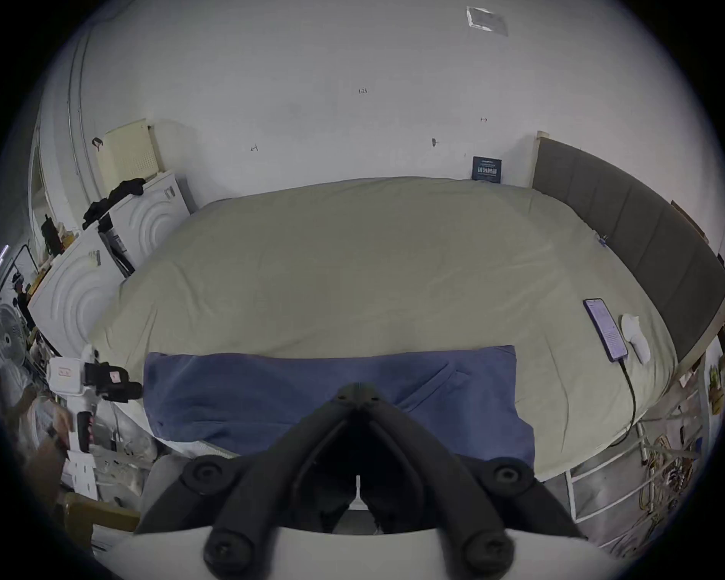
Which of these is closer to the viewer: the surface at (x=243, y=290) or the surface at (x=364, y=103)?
the surface at (x=243, y=290)
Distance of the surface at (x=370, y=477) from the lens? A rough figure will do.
77 millimetres
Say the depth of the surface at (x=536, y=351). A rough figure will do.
280 millimetres
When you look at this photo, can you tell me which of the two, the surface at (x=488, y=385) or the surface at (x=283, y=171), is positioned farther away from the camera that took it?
the surface at (x=283, y=171)
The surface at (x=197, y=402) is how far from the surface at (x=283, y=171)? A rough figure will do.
1190 millimetres
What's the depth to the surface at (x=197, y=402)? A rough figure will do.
254 millimetres
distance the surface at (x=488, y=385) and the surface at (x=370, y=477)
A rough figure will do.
222 millimetres
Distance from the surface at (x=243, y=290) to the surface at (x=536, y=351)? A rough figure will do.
596 millimetres
